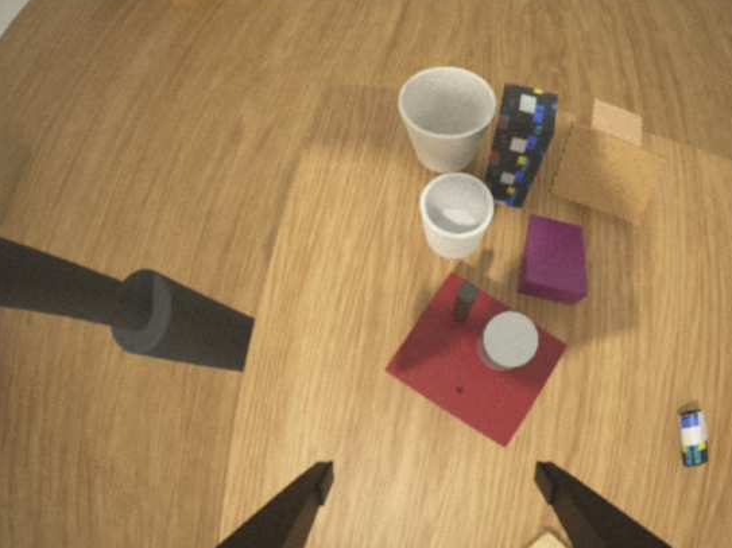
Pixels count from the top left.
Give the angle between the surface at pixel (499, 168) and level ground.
about 90°

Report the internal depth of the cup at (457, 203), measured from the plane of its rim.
about 5.7 cm

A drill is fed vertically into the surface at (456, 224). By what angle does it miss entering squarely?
about 0°

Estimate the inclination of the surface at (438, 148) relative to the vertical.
about 10°

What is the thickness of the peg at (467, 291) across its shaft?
about 1.2 cm

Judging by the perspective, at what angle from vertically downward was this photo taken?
about 19°

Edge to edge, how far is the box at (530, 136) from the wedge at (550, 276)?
about 0.9 cm

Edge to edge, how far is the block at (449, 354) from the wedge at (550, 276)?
about 2.9 cm

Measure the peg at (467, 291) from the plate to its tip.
about 6.9 cm

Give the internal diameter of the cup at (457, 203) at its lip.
about 5.2 cm

